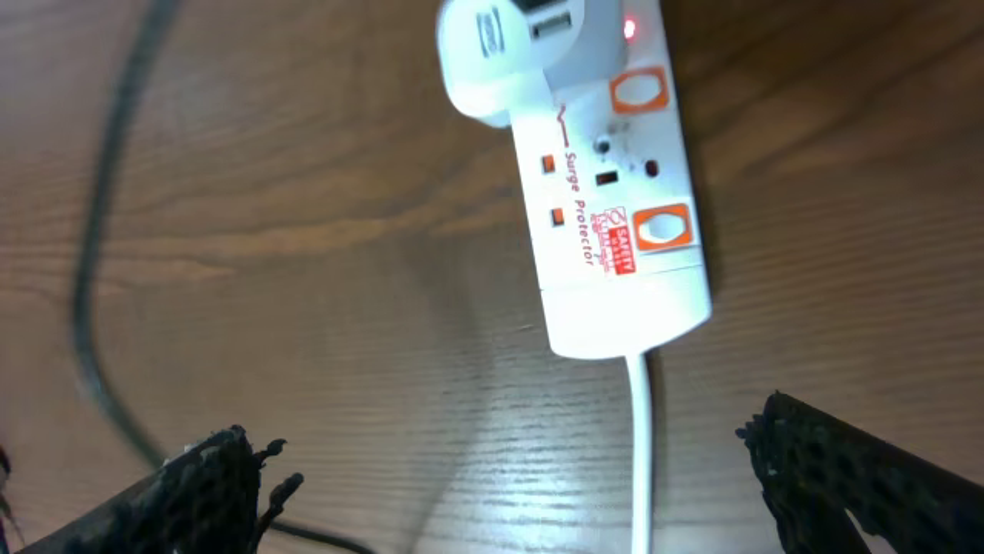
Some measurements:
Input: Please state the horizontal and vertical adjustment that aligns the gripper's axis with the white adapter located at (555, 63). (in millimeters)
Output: 23 millimeters right, 66 millimeters up.
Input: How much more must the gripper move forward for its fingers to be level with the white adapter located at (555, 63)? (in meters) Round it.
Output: 0.11 meters.
